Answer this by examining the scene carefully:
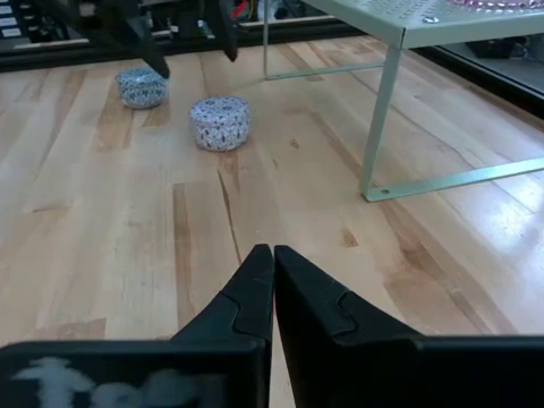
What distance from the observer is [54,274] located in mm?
249

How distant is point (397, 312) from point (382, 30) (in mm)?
178

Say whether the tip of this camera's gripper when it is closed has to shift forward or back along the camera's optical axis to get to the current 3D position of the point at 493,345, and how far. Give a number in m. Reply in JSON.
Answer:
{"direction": "back", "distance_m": 0.072}

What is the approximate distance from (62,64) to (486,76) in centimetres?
66.4

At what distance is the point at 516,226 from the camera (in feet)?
0.95

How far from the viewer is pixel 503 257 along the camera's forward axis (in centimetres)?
26.5

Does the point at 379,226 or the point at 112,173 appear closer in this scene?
the point at 379,226

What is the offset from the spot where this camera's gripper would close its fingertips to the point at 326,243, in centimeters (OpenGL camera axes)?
(3.7, -1.1, -16.6)

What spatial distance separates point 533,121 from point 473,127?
0.07m

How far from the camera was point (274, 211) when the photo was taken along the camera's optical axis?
0.30 meters

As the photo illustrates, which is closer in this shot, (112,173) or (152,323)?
(152,323)

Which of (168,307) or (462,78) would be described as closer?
(168,307)

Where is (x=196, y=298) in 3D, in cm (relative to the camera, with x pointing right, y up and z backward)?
(-4.9, -6.1, -23.5)

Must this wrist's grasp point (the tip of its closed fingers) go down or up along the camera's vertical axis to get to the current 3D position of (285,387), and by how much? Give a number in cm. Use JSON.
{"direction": "down", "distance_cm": 7.7}

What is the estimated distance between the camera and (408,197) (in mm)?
318

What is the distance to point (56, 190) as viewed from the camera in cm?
32.7

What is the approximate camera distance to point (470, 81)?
0.53m

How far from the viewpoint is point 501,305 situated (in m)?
0.23

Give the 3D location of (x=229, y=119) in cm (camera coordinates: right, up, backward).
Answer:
(-4.2, 8.1, -35.5)

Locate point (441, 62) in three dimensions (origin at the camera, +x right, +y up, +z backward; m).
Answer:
(0.263, 0.220, -0.592)

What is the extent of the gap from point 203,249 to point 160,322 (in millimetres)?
64

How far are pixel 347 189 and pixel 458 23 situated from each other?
0.14 metres

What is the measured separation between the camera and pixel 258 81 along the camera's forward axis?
539 mm

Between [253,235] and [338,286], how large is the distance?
204mm

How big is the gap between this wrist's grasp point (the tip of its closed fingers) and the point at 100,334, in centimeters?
15.9

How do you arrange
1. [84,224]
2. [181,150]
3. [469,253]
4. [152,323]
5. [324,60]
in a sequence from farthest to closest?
[324,60] > [181,150] > [84,224] > [469,253] > [152,323]

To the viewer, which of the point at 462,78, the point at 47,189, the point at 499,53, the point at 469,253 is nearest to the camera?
the point at 469,253
